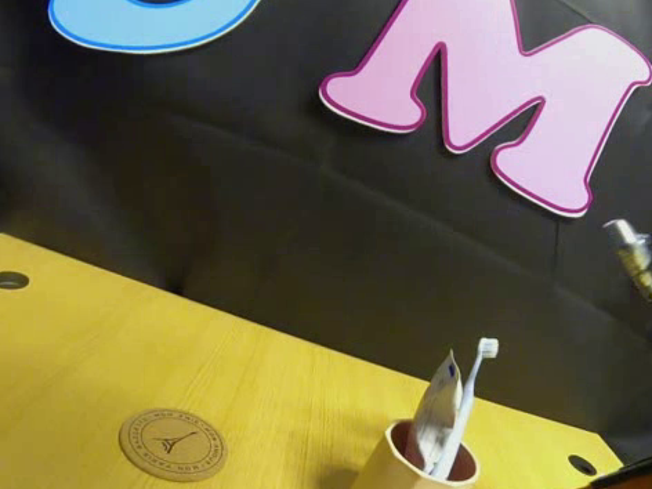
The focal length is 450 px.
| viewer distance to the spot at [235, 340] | 21.2 inches. |
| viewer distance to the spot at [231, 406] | 15.5 inches. |
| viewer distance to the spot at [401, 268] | 21.6 inches. |
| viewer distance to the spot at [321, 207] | 20.8 inches. |
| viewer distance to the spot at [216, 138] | 19.7 inches. |
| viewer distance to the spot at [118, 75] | 18.2 inches. |
